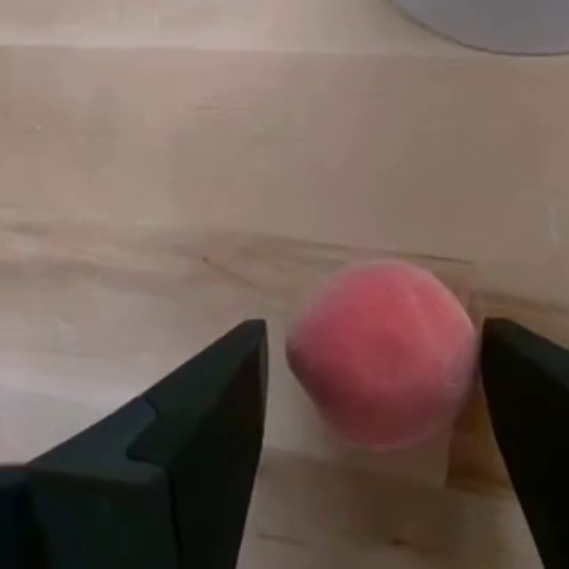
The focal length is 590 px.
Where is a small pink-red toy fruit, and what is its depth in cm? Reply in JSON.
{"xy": [382, 352], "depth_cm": 9.6}
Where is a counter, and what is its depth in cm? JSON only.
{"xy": [6, 150], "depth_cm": 15.8}
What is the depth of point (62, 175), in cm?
15.2
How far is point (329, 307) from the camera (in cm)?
10.1
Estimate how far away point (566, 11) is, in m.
0.118
